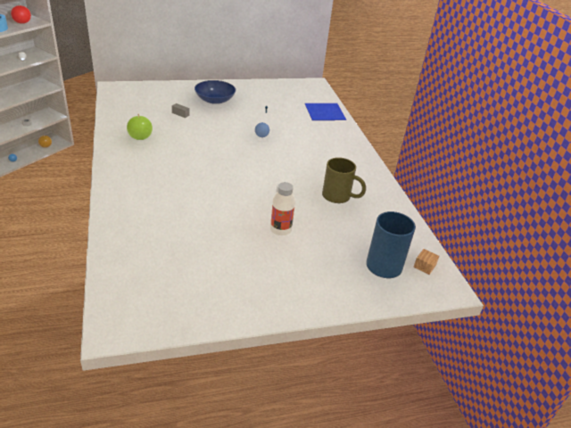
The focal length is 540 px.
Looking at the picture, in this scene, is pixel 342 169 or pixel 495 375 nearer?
pixel 342 169

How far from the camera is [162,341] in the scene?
877 mm

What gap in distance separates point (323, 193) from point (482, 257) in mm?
641

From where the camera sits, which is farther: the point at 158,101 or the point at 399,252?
the point at 158,101

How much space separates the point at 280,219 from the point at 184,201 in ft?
0.760

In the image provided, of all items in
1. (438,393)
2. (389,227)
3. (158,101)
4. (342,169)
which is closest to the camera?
(389,227)

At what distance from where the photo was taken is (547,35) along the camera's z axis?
50.19 inches

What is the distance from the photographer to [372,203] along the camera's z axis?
1.234 meters

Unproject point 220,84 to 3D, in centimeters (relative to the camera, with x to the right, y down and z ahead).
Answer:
(-19.3, -38.8, 160.3)

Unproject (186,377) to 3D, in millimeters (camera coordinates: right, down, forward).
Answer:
(-332, 546, 1789)

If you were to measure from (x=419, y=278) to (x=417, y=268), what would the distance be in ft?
0.083

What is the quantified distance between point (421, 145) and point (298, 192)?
815 mm

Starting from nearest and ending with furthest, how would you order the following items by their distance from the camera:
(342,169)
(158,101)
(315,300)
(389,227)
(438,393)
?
(315,300), (389,227), (342,169), (158,101), (438,393)

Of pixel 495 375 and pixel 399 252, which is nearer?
pixel 399 252

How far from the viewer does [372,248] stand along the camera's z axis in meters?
1.029

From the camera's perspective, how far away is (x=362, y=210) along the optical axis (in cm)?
120.9

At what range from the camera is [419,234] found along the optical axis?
1.161 m

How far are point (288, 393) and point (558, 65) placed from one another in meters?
1.246

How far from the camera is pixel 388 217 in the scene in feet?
3.404

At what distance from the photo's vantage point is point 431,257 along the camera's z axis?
1062 millimetres

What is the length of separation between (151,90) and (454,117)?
0.933 metres

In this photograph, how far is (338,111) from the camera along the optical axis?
5.180 ft

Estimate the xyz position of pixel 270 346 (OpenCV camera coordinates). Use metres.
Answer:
(-0.053, 0.474, 1.922)
